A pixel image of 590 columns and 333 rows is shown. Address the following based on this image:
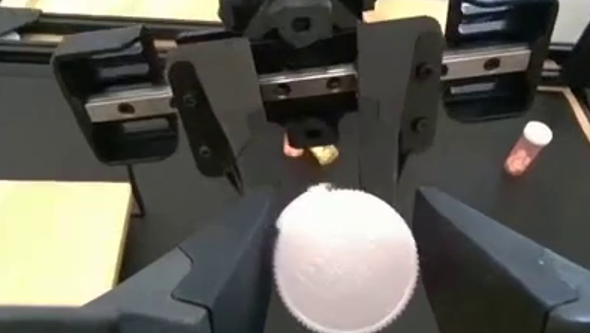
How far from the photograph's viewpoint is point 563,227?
0.49 meters

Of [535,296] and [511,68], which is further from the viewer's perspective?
[511,68]

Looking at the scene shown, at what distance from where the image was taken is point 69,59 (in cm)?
17.7

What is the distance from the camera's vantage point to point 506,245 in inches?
3.00

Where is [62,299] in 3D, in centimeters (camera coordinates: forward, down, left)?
(35.8, 9.5, 16.8)

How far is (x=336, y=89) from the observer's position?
0.622 feet

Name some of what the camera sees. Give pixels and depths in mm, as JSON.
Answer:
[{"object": "white cap", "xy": [343, 261], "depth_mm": 92}]

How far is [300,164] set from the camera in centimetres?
51.0

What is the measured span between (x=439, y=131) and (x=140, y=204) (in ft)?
1.10

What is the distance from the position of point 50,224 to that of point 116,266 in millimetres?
67

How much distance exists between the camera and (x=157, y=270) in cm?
7.0

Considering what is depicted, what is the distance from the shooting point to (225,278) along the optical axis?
68 millimetres

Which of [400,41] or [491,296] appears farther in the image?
[400,41]

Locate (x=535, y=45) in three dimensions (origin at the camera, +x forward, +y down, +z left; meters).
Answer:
(0.182, -0.046, -0.093)

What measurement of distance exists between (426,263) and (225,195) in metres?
0.39

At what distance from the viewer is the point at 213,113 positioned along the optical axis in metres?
0.18

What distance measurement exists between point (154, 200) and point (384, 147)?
34.8 cm

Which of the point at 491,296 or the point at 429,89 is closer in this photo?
the point at 491,296
